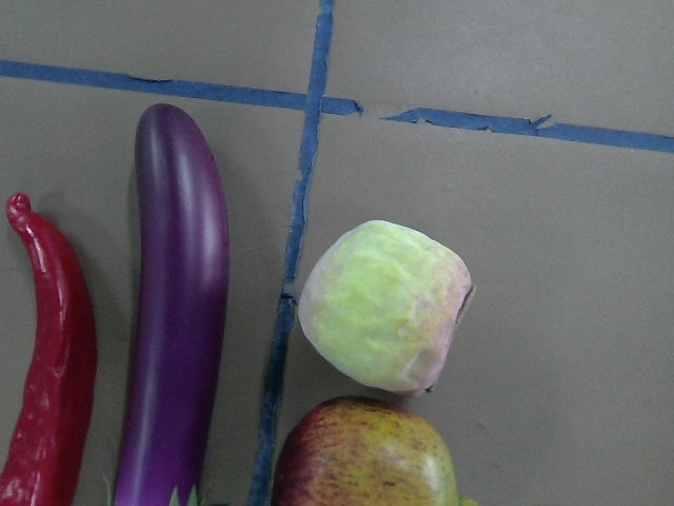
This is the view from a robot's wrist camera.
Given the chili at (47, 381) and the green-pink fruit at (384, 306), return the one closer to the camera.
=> The green-pink fruit.
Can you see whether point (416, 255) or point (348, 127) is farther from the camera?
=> Point (348, 127).
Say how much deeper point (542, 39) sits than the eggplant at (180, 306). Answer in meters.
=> Approx. 0.065 m.
